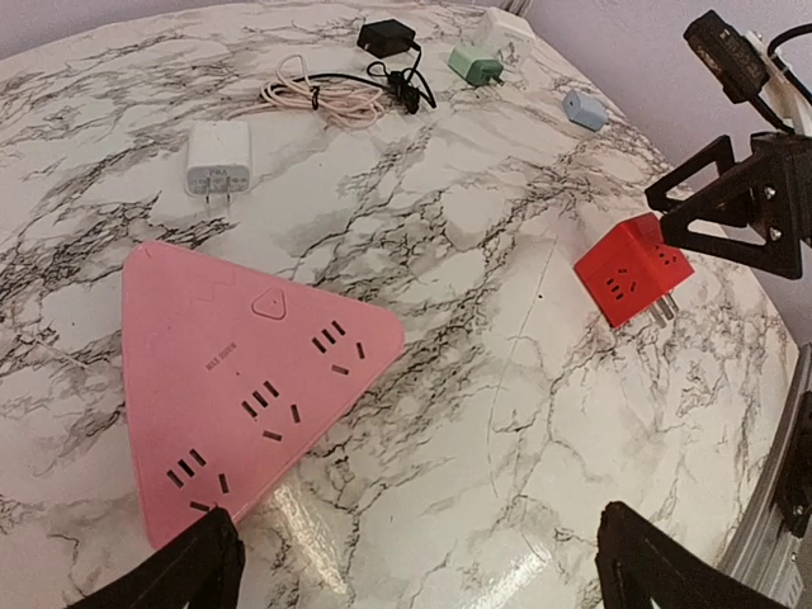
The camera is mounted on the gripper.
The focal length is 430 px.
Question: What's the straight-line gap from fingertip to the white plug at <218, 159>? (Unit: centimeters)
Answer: 22.6 cm

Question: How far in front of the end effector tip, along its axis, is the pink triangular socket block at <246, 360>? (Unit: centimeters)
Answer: 8.1 cm

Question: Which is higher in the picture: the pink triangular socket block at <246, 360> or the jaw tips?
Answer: The pink triangular socket block at <246, 360>

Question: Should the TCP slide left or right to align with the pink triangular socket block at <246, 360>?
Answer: Left

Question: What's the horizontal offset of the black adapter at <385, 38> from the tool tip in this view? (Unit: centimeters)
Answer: Left 3.0 cm

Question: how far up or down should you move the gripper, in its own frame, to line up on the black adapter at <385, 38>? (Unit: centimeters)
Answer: Up 18.0 cm

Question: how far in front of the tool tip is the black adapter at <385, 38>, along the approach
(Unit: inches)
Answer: 14.8 in

